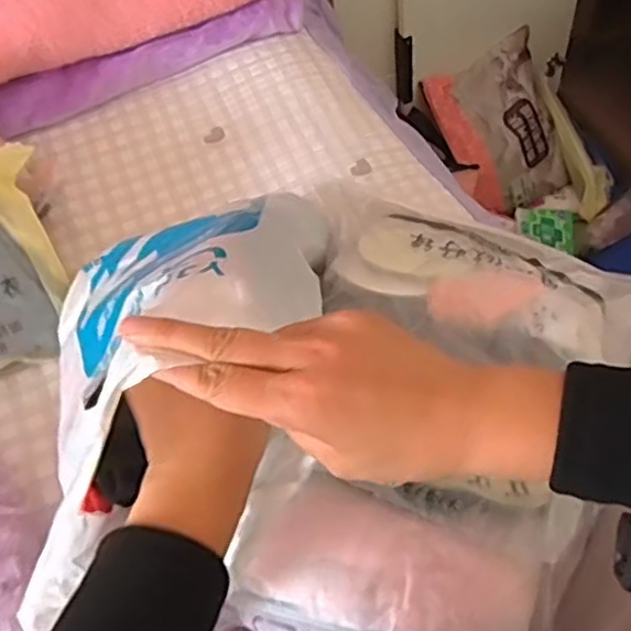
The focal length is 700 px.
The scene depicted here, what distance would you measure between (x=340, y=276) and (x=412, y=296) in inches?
2.22

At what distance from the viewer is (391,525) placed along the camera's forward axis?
46.1 cm

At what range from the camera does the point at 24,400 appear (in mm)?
670

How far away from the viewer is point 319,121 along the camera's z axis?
778mm

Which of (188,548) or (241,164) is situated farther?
(241,164)

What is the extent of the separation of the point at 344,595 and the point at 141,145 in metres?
0.537

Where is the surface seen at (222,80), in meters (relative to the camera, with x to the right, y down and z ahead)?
(-0.106, -0.278, 0.827)

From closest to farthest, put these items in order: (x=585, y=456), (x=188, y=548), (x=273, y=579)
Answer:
(x=585, y=456) < (x=188, y=548) < (x=273, y=579)

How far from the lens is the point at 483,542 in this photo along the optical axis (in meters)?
0.462

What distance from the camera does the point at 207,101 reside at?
32.14 inches

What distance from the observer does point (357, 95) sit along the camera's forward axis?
2.662ft

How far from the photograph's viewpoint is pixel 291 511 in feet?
1.525

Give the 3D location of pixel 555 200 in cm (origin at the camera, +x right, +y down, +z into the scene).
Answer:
(48.9, -23.3, 135.7)

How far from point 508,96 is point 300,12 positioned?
550 mm

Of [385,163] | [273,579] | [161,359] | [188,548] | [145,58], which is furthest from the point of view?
[145,58]

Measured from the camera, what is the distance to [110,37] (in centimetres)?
79.2

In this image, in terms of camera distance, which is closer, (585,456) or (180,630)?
(585,456)

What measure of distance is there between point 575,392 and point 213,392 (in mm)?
160

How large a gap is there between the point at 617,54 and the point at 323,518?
4.195ft

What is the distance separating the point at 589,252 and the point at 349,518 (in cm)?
102.0

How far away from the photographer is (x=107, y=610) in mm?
343

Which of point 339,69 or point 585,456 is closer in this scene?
point 585,456

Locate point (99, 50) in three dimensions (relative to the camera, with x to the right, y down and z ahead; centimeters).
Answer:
(-23.5, -29.7, 79.5)
